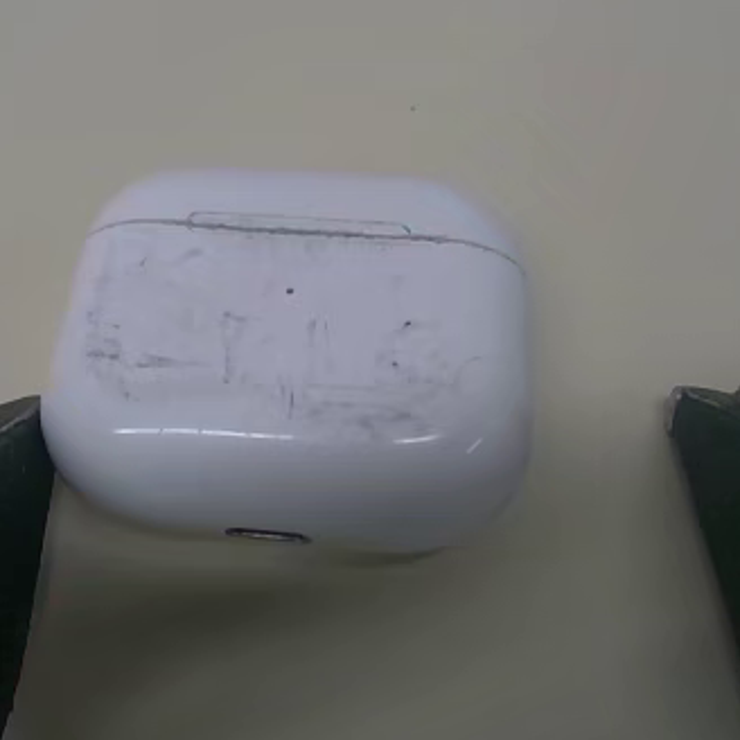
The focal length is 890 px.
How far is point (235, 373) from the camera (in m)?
0.086
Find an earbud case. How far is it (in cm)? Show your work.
Location: (296, 355)
Opposite edges: (57, 341), (529, 375)
Size in the image = √((529 − 57)² + (375 − 341)²) = 473 px
True size ≈ 4.8 cm
Distance from the camera = focal length × true size ÷ size in the image = 890 × 4.8 ÷ 473 = 9.0 cm
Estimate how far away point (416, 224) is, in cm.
9.5
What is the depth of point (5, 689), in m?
0.078
